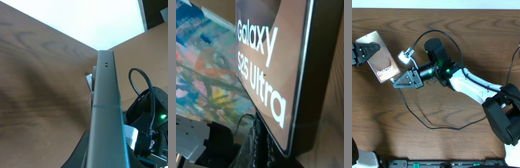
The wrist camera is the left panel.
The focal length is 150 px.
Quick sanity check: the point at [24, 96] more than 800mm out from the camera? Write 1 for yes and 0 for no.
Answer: 0
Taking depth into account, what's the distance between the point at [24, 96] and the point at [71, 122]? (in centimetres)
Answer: Estimated: 19.1cm.
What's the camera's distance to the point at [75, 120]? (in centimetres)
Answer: It's 54.8cm away.
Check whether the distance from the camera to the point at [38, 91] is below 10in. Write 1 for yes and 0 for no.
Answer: 0
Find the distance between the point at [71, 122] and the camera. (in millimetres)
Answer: The point at [71, 122] sits about 525mm away.
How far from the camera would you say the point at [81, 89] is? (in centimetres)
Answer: Looks like 68.1cm.
